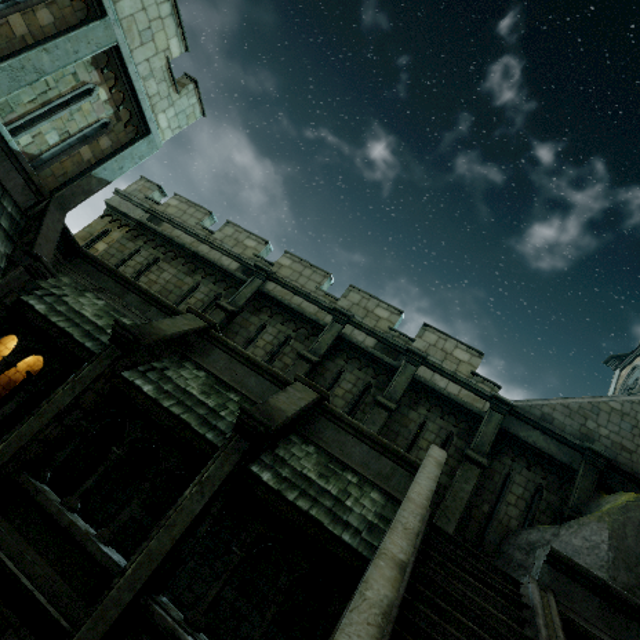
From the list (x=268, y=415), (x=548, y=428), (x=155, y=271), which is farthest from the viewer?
(x=155, y=271)

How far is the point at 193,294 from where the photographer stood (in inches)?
644

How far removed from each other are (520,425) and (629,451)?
10.4ft

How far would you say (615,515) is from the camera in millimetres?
10562

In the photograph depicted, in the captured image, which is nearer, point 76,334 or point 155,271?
point 76,334

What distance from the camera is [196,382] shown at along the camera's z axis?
10.3 m

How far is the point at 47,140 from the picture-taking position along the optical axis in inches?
434

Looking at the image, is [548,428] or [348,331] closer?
[548,428]

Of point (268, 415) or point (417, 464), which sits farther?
point (417, 464)

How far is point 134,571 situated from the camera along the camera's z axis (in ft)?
24.1

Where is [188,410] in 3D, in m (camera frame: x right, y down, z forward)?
(-2.72, 1.84, 9.37)

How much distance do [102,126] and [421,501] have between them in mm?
12318

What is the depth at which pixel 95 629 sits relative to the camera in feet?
22.9

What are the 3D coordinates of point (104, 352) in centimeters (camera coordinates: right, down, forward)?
(-455, 66, 955)

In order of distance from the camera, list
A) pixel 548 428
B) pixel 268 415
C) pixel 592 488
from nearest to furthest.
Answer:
pixel 268 415
pixel 592 488
pixel 548 428

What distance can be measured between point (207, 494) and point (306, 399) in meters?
2.93

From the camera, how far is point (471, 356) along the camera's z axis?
47.3ft

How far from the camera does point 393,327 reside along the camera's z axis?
600 inches

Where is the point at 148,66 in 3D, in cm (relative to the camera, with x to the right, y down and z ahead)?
(-474, -702, 1200)

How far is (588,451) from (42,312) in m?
14.6

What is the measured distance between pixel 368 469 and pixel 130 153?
1092 centimetres

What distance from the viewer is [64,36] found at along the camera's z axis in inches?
390

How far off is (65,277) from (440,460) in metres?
10.7
